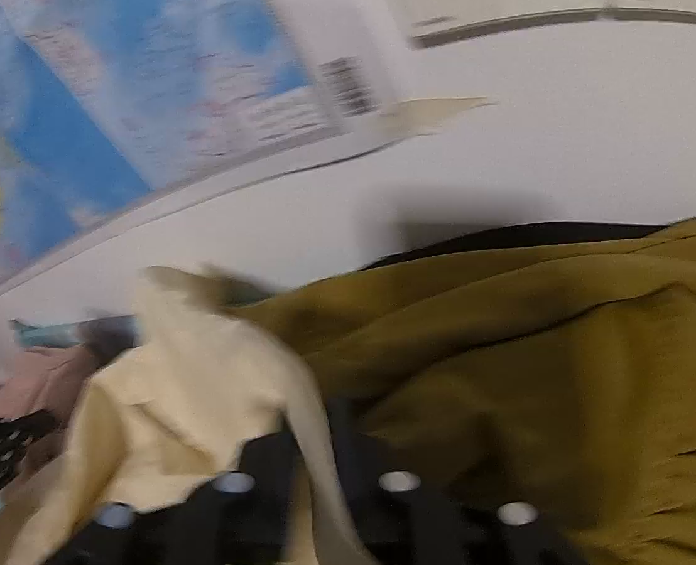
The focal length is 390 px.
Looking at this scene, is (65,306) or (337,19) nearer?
(337,19)

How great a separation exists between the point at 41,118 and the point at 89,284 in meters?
0.193

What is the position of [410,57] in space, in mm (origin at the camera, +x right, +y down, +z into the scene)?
(28, -93, 139)

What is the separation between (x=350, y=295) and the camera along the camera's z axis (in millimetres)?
200

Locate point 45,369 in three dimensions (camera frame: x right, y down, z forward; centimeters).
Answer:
(-40.4, 10.9, 39.3)

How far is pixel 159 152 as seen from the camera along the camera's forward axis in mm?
194

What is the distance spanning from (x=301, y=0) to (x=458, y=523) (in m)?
0.178

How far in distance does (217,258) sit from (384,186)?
131 mm

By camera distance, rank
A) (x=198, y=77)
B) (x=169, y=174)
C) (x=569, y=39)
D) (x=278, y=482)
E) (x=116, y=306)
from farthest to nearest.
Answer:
(x=116, y=306)
(x=169, y=174)
(x=198, y=77)
(x=569, y=39)
(x=278, y=482)

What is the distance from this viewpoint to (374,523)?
0.222 ft

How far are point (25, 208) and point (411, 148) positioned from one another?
1.032 feet

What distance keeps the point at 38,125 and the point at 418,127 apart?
23.6cm

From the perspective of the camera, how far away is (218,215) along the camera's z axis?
226 millimetres

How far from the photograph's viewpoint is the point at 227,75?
0.155m

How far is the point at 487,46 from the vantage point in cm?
12.7

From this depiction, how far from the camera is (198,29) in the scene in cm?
13.7

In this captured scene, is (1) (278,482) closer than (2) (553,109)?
Yes

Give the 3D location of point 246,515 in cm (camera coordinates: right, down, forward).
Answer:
(-2.0, 4.9, 6.8)

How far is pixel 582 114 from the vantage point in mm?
136

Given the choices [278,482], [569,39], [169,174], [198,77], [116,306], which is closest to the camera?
[278,482]

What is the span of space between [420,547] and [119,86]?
229 mm

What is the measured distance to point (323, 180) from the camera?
195 millimetres

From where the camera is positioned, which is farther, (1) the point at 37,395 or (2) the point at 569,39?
(1) the point at 37,395
